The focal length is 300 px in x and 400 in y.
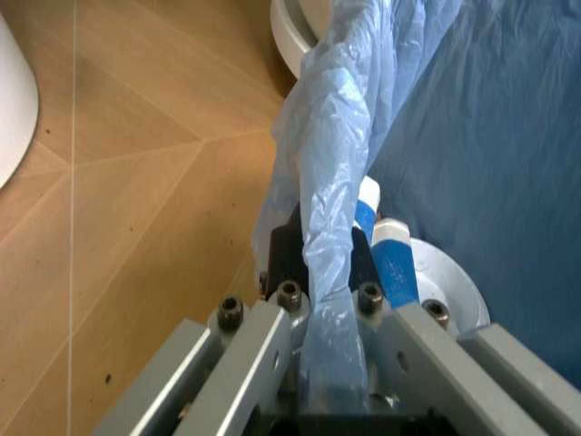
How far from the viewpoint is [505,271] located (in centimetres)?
21.6

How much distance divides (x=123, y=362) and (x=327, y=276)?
373mm

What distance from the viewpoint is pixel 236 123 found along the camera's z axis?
0.532 metres

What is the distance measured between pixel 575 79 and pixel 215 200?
41.5 centimetres

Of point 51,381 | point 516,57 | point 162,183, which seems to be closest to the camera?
point 516,57

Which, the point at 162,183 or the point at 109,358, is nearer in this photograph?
the point at 109,358

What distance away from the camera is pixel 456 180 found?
220 mm

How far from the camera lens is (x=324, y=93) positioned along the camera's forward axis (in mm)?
108

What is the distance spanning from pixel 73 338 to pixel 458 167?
0.453m

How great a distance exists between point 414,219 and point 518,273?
0.252ft

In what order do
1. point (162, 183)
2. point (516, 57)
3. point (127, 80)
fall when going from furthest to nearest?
point (127, 80), point (162, 183), point (516, 57)

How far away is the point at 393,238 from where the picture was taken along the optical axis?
0.213 m

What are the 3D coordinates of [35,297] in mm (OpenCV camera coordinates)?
(-333, 78, 381)

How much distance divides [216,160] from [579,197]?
1.456 feet

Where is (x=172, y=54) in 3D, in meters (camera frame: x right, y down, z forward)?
(-0.226, -0.240, 0.570)

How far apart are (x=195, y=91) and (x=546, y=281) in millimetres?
536

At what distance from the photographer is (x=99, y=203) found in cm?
44.0

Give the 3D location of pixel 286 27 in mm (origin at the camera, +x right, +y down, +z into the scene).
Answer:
(-3, -237, 485)

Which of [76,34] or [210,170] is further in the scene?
[76,34]

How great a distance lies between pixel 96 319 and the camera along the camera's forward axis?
38.3 centimetres

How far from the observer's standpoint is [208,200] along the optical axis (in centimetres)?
46.8

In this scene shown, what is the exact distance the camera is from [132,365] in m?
0.370
